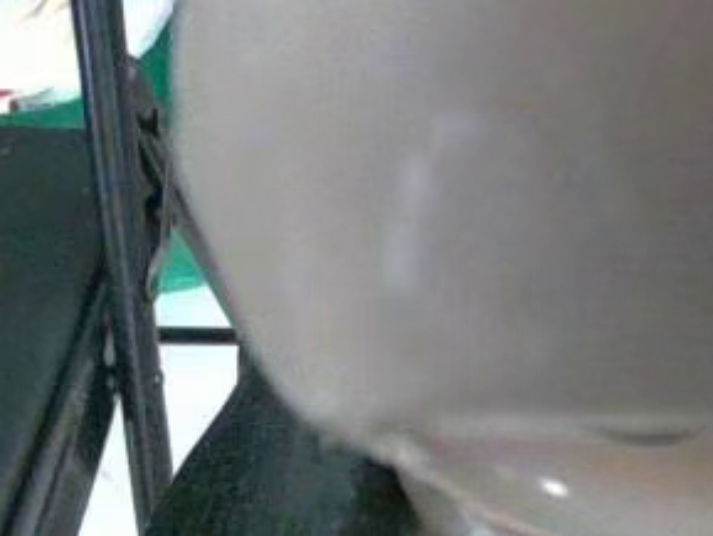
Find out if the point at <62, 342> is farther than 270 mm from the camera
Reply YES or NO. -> YES.
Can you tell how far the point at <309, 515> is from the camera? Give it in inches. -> 2.5 in.
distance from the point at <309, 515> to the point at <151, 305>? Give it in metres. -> 0.440 m.
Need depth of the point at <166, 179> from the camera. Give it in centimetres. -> 52.6 cm.
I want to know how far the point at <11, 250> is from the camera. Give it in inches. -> 20.6 in.
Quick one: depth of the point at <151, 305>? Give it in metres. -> 0.495 m.
